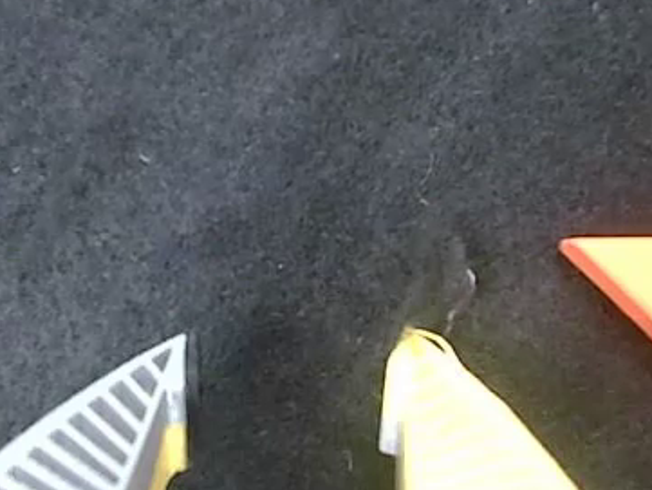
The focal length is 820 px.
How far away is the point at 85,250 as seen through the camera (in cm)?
13.1

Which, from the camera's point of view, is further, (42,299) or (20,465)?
(42,299)

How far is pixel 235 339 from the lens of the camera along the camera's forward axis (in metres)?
0.134

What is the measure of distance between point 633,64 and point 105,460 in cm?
10.2

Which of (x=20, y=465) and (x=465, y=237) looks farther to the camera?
(x=465, y=237)

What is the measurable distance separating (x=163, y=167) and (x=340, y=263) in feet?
0.108

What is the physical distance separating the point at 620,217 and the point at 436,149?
32 millimetres

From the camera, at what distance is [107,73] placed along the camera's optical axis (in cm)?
13.1

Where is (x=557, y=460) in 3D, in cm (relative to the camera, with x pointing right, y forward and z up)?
(3.7, 14.0, -3.5)

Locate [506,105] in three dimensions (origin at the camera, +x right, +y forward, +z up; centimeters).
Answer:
(2.9, 13.7, 2.3)

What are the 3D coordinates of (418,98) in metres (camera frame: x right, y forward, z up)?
(0.015, 0.136, 0.024)

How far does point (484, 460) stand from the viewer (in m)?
0.103

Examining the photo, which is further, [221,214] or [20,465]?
[221,214]

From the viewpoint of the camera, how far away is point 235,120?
133mm

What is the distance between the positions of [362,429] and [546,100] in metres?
0.061

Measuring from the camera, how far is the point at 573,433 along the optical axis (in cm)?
14.0

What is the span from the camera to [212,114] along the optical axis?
0.435 ft

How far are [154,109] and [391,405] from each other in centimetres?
6.0

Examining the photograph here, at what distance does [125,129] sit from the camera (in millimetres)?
131

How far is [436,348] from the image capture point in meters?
0.128
